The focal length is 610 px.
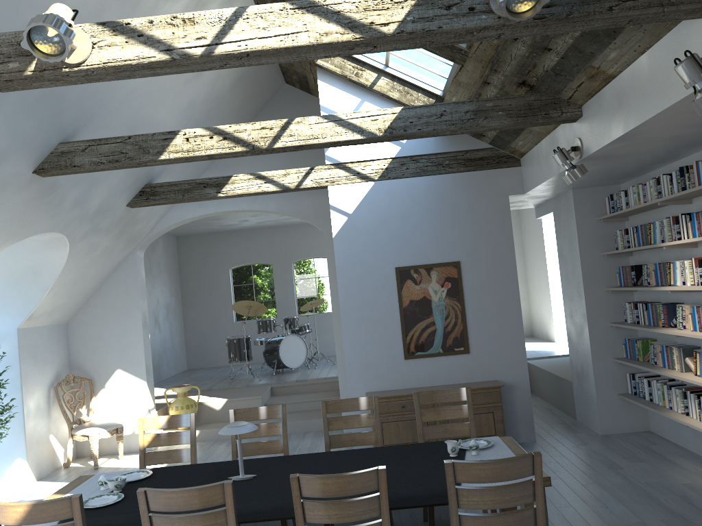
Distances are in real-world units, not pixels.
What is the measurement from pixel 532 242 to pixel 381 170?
650 cm

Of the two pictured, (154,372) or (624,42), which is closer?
(624,42)

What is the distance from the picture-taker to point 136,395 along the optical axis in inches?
322

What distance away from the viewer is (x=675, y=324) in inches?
222

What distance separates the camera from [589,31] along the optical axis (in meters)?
3.88

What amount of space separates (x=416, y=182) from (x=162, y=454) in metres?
3.92

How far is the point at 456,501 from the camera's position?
292 centimetres

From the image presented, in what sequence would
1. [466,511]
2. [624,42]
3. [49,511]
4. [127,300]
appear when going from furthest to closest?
[127,300] > [466,511] > [624,42] > [49,511]

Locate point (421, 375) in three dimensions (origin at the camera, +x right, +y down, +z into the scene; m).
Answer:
(0.80, 1.27, 6.84)

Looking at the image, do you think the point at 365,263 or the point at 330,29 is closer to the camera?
the point at 330,29

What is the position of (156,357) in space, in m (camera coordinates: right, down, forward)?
(-3.68, 1.80, 11.52)

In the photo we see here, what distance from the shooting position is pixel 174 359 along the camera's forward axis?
12.5 metres

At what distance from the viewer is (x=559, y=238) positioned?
7.48 meters

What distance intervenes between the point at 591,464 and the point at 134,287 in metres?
5.99

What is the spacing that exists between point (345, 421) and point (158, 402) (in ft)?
17.3

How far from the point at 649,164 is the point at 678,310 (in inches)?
54.1

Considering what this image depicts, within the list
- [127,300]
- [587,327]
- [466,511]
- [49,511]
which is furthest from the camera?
[127,300]

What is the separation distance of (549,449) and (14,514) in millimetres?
5140

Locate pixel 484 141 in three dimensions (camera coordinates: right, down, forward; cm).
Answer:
(152, -138, 691)

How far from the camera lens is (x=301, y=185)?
275 inches

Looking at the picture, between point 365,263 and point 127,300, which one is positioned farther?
point 127,300

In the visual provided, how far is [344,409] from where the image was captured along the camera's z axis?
4914mm

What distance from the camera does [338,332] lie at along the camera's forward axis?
8.15m
